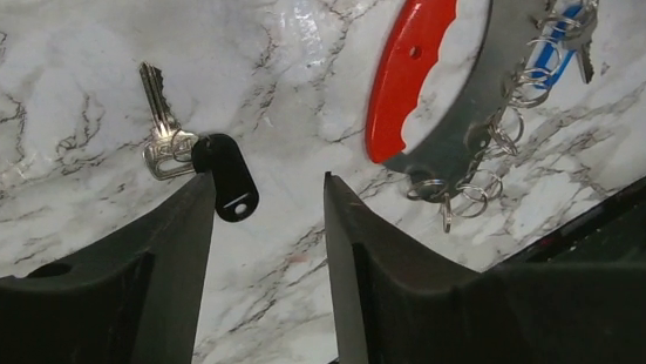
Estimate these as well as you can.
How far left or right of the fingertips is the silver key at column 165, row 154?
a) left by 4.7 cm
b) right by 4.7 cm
a)
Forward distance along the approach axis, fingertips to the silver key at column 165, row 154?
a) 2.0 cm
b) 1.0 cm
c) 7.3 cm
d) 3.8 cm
d)
